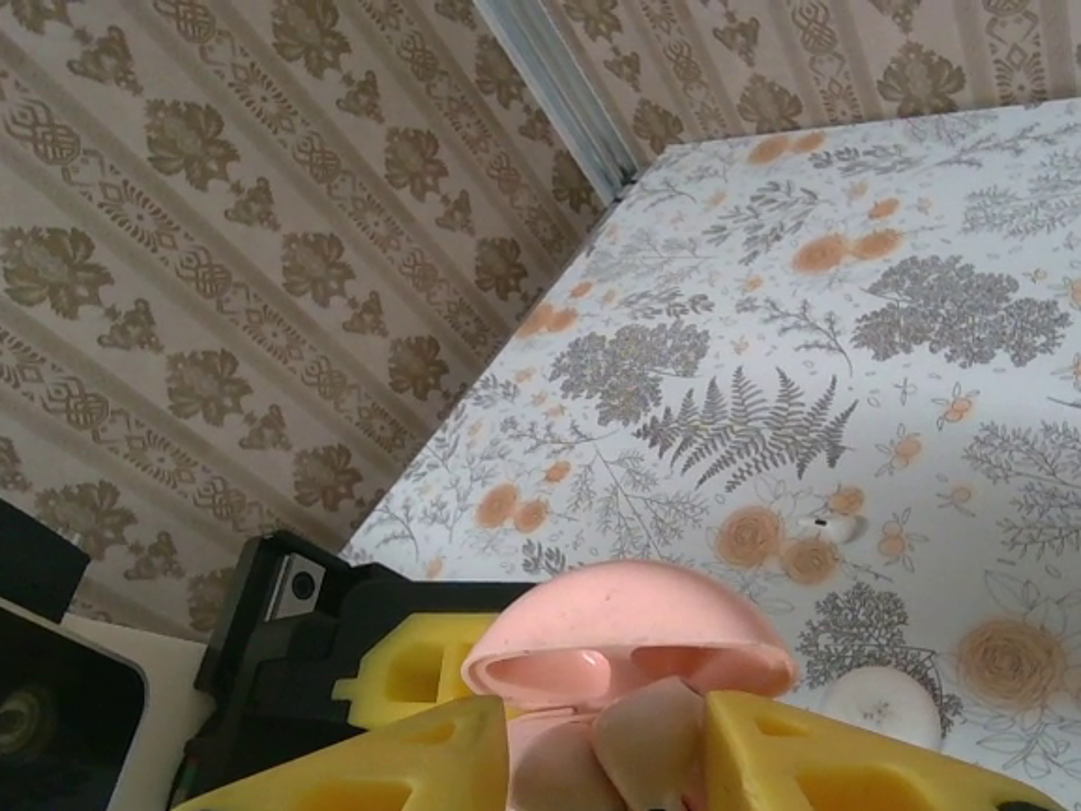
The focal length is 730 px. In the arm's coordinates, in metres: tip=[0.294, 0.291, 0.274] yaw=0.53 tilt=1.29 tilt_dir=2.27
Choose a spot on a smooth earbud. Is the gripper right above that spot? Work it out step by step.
Smooth earbud: at (647, 737)
Spot straight below the gripper: (615, 735)
Gap right in the picture ~ 0.004 m
Gap up in the picture ~ -0.001 m
Picture right, in the arm's axes = (cos(yaw), sin(yaw)) = (cos(0.53), sin(0.53)) = (0.863, 0.506)
Picture up, in the arm's axes = (-sin(yaw), cos(yaw)) = (-0.506, 0.863)
Move = gap right * picture right + gap up * picture up = 0.004 * (0.863, 0.506) + (-0.001) * (-0.506, 0.863) = (0.004, 0.001) m
Goal = tip + move = (0.294, 0.291) + (0.004, 0.001) = (0.298, 0.292) m
Length of the move = sqrt(0.004**2 + 0.001**2) = 0.004 m
Lined up (within 0.02 m)? 0.004 < 0.02, so yes
